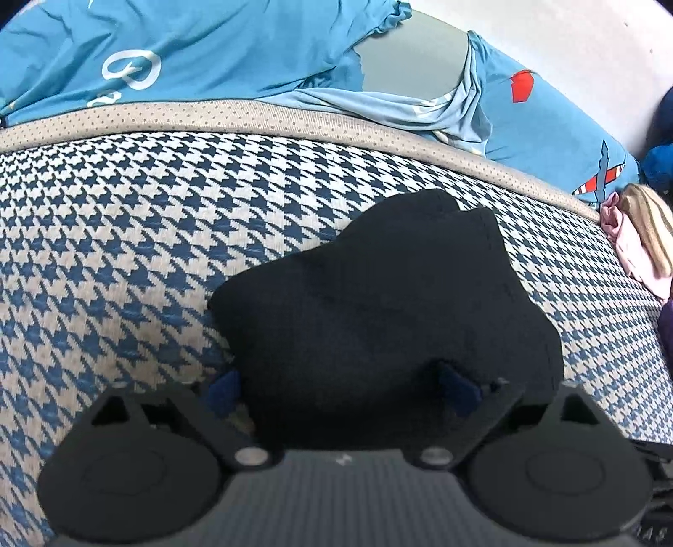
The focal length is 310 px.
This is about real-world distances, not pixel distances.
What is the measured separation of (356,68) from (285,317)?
0.954 feet

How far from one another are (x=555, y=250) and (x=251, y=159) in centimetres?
35.6

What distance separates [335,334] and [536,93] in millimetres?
458

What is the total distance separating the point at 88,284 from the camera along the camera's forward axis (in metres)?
0.147

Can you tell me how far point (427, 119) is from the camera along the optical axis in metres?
0.308

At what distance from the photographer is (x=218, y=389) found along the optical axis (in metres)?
0.113

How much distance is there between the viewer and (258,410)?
0.124 m

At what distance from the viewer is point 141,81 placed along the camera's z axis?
0.728 feet

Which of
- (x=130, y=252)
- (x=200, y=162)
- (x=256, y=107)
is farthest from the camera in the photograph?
(x=256, y=107)

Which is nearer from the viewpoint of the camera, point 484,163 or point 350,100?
point 350,100

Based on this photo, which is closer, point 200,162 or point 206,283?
point 206,283

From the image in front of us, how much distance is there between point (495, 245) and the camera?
172mm

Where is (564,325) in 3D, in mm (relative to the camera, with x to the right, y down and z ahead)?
(218, 35, 253)

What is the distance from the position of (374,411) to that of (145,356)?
0.400 ft

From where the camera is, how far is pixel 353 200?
0.249m

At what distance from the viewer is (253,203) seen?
214 millimetres

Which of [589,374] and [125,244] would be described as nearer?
[125,244]

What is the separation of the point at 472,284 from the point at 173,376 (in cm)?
16.7

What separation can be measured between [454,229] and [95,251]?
8.90 inches

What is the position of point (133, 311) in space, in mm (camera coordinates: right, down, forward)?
(-120, 12, 150)

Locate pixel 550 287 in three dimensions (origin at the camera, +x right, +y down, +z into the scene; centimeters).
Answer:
(21.5, -0.2, 27.5)

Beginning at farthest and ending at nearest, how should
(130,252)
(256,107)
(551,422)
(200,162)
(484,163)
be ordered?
1. (484,163)
2. (256,107)
3. (200,162)
4. (130,252)
5. (551,422)

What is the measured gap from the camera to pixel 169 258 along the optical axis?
174 mm
